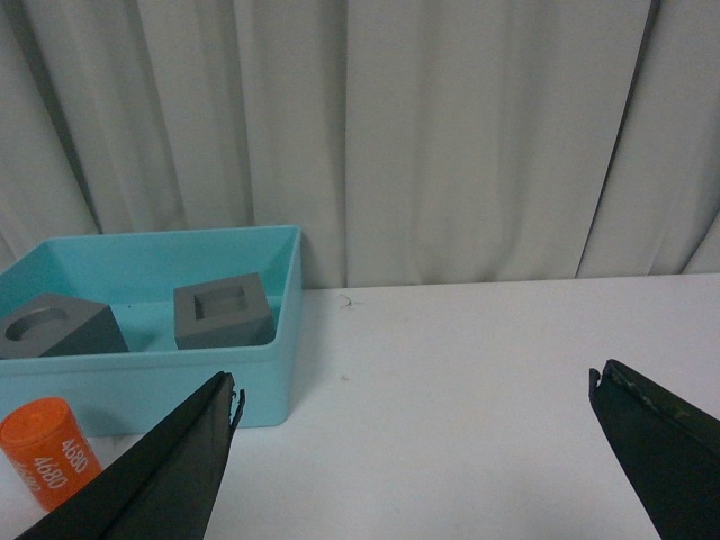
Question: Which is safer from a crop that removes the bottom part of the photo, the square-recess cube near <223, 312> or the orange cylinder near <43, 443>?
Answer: The square-recess cube

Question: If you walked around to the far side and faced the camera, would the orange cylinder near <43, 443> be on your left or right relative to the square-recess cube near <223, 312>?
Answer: Right

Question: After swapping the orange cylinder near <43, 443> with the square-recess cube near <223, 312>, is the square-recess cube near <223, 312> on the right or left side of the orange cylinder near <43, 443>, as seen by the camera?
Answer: Left

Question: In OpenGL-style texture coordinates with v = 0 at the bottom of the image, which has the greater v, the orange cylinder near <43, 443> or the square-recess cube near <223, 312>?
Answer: The square-recess cube

